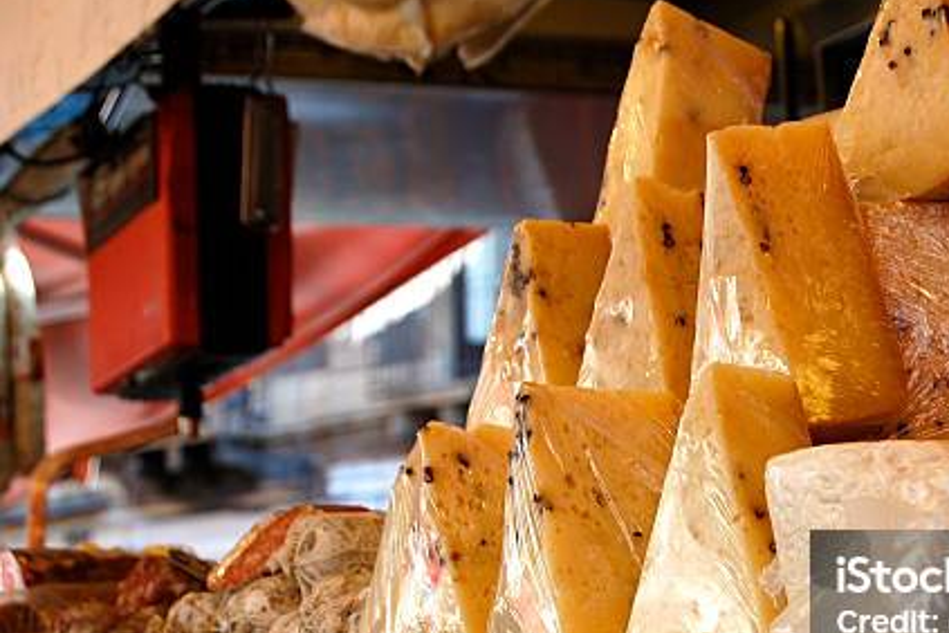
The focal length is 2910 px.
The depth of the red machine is 3.23 m.
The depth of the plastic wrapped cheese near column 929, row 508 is 1.48 m.
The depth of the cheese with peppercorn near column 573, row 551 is 1.65 m.
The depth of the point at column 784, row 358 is 1.65 m.
